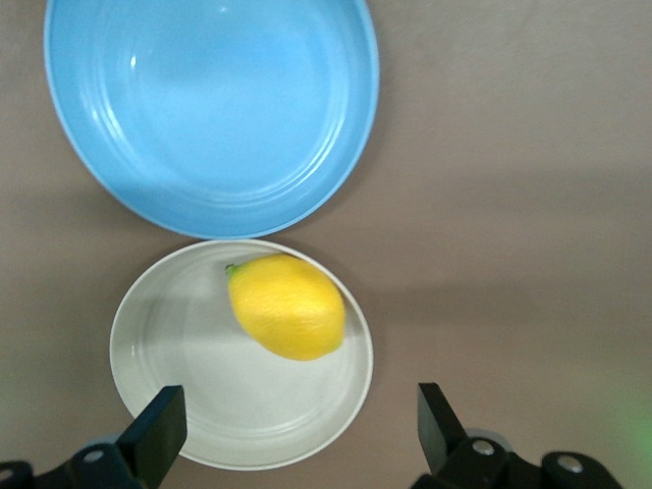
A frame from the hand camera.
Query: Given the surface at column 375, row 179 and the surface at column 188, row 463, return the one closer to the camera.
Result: The surface at column 375, row 179
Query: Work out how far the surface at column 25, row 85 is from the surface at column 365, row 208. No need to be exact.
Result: About 10 inches
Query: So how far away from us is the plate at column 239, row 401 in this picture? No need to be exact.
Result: About 13 inches
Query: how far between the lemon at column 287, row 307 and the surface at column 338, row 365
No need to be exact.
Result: About 3 inches
